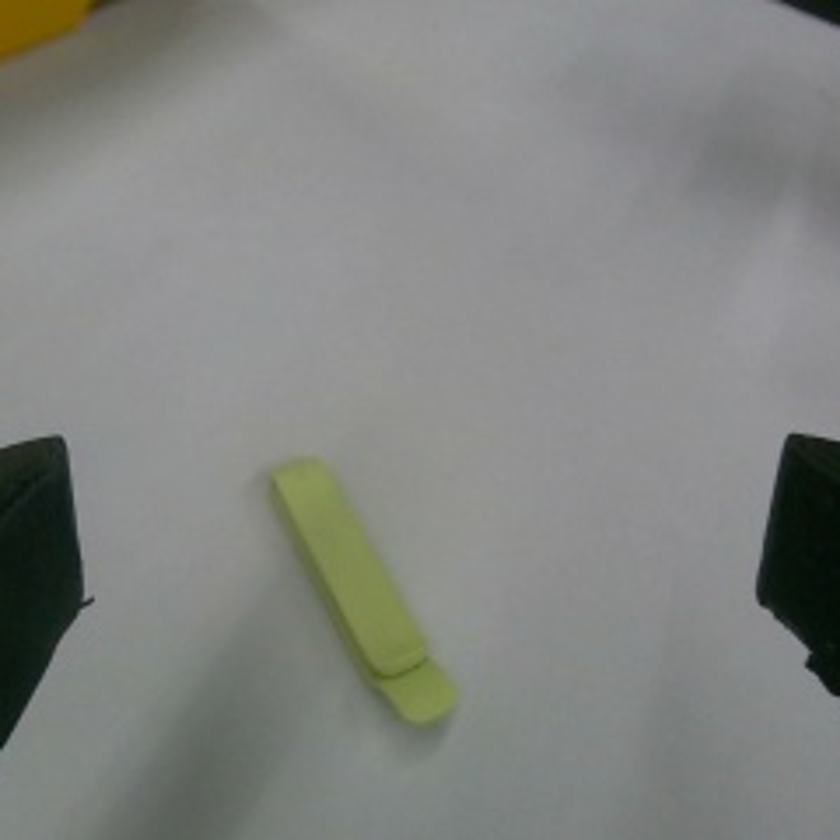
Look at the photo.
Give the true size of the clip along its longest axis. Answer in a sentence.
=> It's about 0.07 metres long.
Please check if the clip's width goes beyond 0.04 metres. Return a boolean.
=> false
